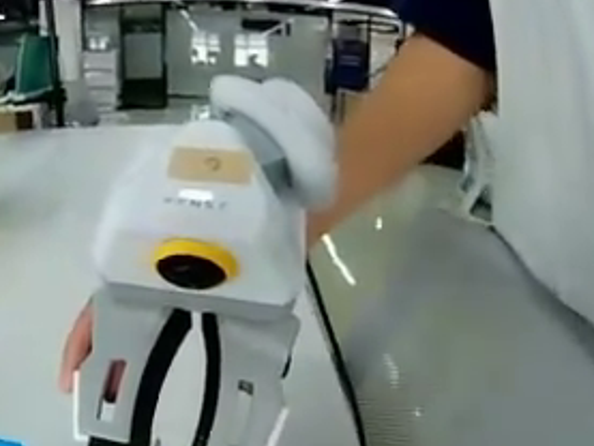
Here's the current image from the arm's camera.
From the lens, the point at [116, 234] is about one hundred thirty-four millimetres away.
The point at [166, 73] has a depth from the camera of five thousand three hundred thirty-five millimetres.
The depth of the point at [93, 363] is one hundred sixty-one millimetres.
The z-distance from the camera to the point at [159, 228] is one hundred thirty millimetres.
